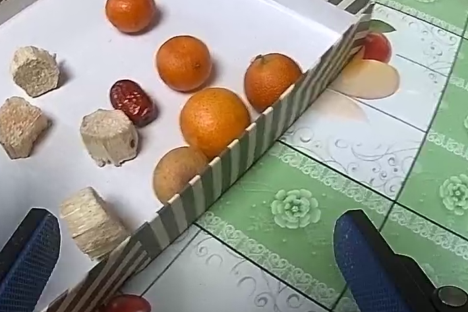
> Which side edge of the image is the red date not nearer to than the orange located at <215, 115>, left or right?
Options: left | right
right
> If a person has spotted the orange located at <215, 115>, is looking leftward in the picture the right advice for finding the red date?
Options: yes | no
yes
